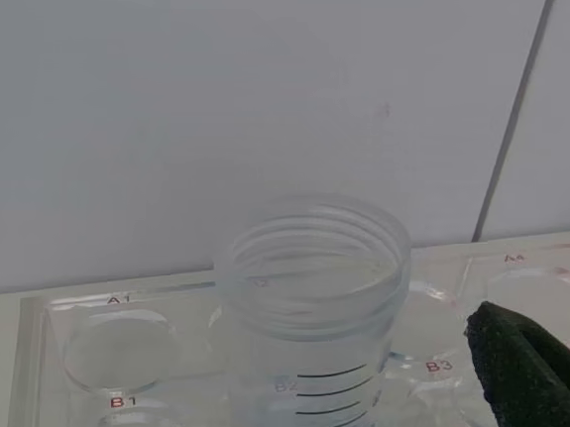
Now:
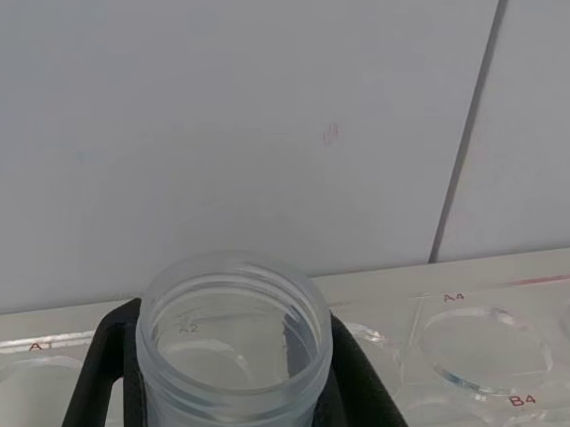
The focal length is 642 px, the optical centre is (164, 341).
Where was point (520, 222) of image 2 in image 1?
out of view
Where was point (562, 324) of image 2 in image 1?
out of view
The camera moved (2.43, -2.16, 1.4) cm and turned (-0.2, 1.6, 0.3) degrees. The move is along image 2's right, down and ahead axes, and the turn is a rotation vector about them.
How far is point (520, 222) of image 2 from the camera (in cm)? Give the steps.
In image 1: out of view, so can't triangulate
Estimated depth ≈ 29.4 cm
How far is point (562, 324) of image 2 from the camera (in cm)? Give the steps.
In image 1: out of view, so can't triangulate
Estimated depth ≈ 28.0 cm
